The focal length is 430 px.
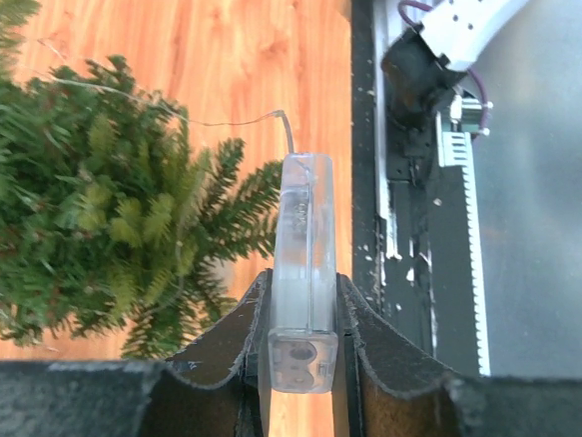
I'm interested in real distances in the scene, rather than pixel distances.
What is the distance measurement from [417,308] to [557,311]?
6.94 inches

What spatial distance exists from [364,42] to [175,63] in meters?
0.281

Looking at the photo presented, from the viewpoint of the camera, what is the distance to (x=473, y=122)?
0.591 m

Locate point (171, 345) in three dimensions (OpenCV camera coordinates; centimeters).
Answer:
(-8.2, 8.7, 29.7)

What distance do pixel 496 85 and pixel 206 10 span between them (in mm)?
445

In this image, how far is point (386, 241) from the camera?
0.557 m

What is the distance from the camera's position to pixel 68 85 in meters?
0.207

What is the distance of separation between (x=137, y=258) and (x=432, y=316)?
405mm

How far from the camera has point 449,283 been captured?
535mm

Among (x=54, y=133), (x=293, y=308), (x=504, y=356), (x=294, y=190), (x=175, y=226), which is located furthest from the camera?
(x=504, y=356)

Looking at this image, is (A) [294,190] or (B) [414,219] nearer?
(A) [294,190]

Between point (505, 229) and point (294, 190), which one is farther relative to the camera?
point (505, 229)

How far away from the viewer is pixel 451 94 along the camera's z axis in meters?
0.499

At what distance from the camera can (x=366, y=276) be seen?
553 millimetres

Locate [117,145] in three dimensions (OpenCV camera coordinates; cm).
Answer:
(-8.5, -3.6, 21.5)

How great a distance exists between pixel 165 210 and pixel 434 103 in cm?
38.7

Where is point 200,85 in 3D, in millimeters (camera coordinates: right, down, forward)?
(-129, -190, 628)

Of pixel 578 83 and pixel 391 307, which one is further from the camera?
pixel 578 83

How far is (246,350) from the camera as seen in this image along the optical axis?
0.274 feet

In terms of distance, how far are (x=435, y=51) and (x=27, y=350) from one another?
587 millimetres

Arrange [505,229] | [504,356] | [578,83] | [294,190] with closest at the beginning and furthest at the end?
[294,190]
[504,356]
[505,229]
[578,83]

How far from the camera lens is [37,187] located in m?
0.201

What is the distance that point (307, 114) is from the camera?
0.611 m
